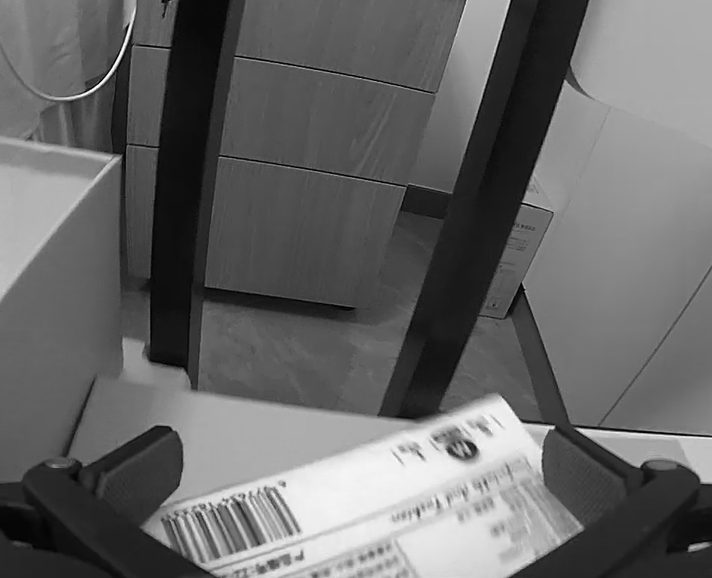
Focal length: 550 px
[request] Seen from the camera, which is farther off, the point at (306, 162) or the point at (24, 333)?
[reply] The point at (306, 162).
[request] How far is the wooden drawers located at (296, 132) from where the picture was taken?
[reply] Approximately 0.713 meters.
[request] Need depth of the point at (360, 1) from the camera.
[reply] Approximately 0.603 meters.
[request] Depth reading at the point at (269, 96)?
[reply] Approximately 0.678 meters.
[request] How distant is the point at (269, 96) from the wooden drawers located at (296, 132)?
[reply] Approximately 0.062 meters.
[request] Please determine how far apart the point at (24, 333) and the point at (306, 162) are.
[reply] Approximately 0.626 meters.
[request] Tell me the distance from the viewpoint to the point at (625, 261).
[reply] Approximately 0.673 meters.
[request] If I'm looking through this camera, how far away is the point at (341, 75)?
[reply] Approximately 0.665 meters.
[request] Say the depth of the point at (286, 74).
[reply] Approximately 0.661 meters.
